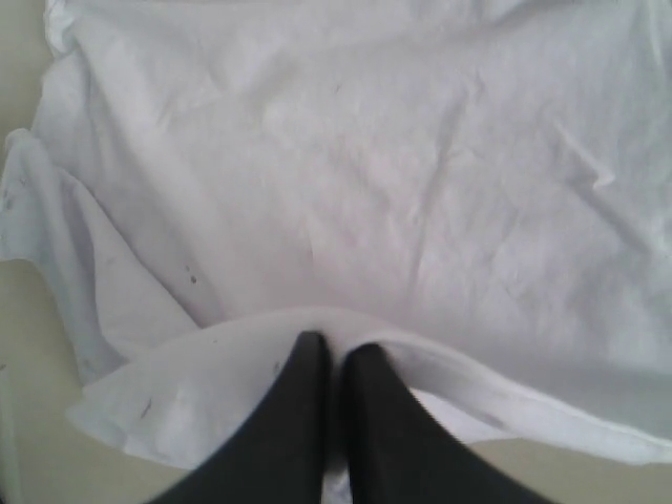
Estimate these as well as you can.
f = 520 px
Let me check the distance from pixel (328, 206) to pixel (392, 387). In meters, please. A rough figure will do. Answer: They're about 0.19 m apart.
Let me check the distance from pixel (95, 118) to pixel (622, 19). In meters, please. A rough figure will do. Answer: They're about 0.33 m apart.
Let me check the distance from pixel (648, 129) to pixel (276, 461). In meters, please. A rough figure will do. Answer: They're about 0.20 m apart.
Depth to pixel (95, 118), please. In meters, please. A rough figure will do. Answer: The camera is 0.38 m from pixel (95, 118).
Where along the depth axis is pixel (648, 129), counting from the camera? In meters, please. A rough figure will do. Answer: Pixel (648, 129) sits about 0.20 m away.
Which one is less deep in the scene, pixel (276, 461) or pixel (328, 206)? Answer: That would be pixel (276, 461).
